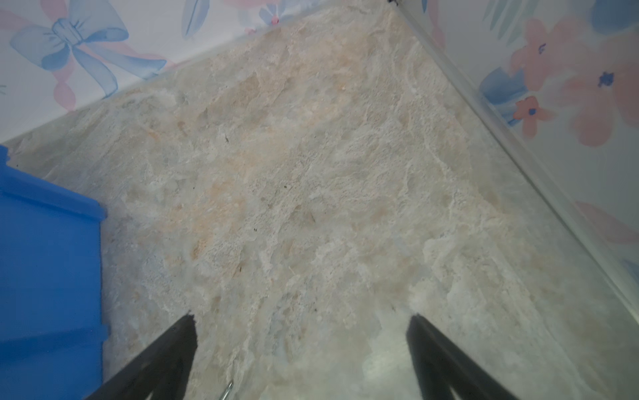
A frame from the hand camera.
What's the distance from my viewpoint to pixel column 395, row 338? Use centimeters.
21.7 cm
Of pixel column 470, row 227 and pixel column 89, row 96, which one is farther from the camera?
pixel column 89, row 96
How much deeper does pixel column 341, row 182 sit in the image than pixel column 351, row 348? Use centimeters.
5.0 cm
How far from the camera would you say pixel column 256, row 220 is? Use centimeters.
26.8 cm
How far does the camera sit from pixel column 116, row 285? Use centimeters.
26.3 cm
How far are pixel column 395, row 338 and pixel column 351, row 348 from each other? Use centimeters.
4.4 cm
